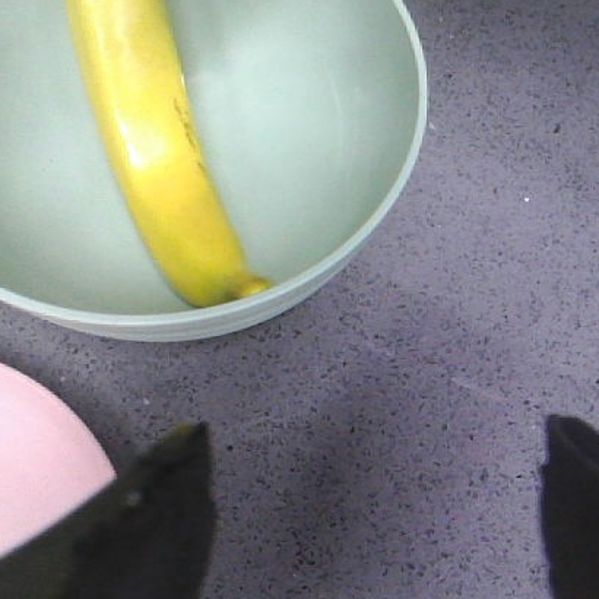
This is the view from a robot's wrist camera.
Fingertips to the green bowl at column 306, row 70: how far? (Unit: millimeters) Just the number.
267
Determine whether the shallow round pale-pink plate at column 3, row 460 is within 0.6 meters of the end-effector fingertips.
Yes
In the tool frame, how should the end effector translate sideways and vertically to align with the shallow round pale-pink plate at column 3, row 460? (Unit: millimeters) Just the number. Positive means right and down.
-145, 88
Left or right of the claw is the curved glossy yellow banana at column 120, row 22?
left
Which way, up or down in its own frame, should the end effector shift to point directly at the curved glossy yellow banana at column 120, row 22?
up
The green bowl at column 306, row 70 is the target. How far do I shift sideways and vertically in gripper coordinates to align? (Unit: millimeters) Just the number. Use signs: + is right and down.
-29, -54
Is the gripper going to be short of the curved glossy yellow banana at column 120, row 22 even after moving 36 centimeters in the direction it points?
No
